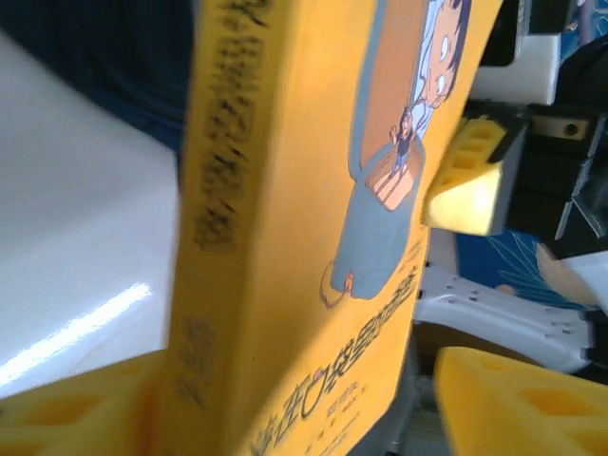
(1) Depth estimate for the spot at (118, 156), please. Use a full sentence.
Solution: Relative to the camera, the spot at (118, 156) sits at a depth of 301 mm.
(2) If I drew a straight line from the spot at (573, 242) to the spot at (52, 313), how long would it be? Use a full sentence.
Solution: The actual distance between the spot at (573, 242) and the spot at (52, 313) is close to 382 mm.
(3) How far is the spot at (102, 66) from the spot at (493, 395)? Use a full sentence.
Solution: Measured point to point, the spot at (102, 66) and the spot at (493, 395) are 316 mm apart.
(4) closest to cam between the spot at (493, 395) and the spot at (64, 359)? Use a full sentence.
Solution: Of the spot at (493, 395) and the spot at (64, 359), nearest the camera position is the spot at (493, 395).
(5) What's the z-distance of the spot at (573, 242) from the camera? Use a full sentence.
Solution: The camera sees the spot at (573, 242) at a depth of 277 mm.
